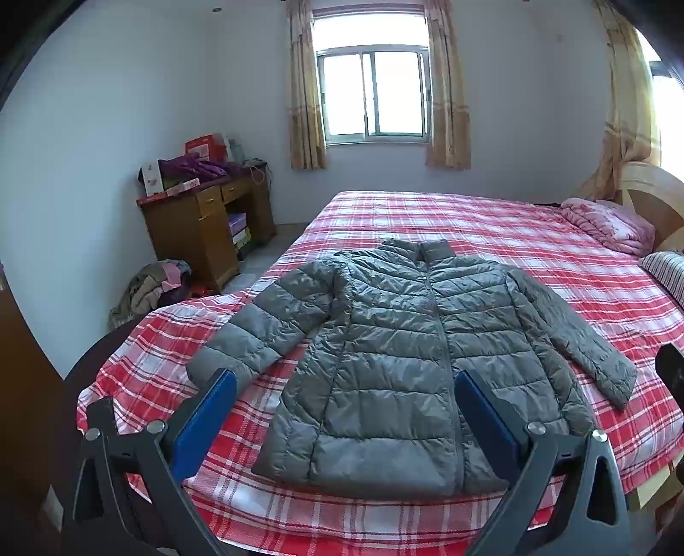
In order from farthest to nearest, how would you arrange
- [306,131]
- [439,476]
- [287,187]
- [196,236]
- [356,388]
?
[287,187] > [306,131] > [196,236] > [356,388] > [439,476]

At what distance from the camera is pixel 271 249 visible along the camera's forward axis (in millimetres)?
2385

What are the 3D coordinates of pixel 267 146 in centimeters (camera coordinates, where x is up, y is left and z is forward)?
(146.1, 75.9, 223.6)

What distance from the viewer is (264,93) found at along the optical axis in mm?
1928

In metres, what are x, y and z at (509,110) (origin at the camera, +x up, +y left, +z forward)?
(1.712, -1.525, 1.633)

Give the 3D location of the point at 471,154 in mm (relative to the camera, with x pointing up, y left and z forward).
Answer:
(1284, -1154, 1960)

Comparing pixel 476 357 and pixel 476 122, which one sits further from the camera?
pixel 476 122

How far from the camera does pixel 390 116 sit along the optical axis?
2031mm

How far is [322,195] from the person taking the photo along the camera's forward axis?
96.83 inches

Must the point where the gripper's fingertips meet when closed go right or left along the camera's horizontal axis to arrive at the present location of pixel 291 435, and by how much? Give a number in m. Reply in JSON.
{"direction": "left", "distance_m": 0.068}

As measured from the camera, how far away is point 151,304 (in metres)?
1.389

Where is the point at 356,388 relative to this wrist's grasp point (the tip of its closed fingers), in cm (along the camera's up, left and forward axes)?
(-10.2, -1.8, 23.9)

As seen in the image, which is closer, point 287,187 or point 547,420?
point 547,420

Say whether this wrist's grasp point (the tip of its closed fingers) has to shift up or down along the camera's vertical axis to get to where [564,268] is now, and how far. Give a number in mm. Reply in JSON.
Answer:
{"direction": "up", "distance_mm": 124}

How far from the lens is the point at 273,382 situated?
40.4 cm

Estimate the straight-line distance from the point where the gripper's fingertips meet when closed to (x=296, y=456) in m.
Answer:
0.232

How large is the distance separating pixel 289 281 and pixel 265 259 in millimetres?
1721

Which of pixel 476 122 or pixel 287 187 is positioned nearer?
pixel 476 122

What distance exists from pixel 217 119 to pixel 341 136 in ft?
4.418

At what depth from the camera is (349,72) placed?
1.819 m

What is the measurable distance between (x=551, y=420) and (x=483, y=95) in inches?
101.87

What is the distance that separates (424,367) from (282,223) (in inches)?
101.44

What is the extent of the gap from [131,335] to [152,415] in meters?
0.287

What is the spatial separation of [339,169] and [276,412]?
2387 mm

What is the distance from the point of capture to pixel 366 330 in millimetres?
451

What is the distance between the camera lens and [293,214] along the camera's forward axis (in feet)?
8.584

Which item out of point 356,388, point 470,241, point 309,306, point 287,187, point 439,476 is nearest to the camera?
point 439,476
